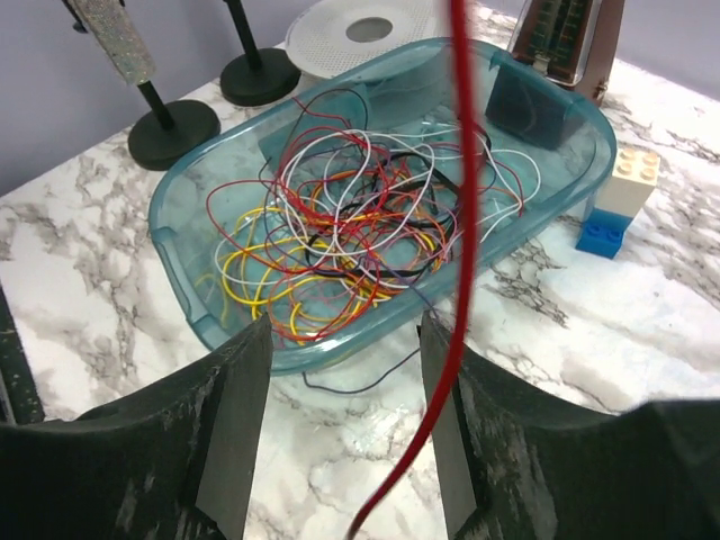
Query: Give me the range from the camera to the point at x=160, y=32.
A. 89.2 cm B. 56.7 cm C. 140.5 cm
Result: B
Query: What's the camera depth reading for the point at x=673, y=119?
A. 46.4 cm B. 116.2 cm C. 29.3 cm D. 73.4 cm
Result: A
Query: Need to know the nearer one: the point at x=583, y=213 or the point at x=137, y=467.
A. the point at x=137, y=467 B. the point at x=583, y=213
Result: A
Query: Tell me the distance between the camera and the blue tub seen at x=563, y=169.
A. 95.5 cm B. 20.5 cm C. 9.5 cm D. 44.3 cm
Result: D
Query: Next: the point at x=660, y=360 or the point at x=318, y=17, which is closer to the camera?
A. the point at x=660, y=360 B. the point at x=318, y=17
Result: A
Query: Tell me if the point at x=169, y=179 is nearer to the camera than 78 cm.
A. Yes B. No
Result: A
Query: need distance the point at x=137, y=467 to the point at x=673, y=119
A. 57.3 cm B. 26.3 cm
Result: A
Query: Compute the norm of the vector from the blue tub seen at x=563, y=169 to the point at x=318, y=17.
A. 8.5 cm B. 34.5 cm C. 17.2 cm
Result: B
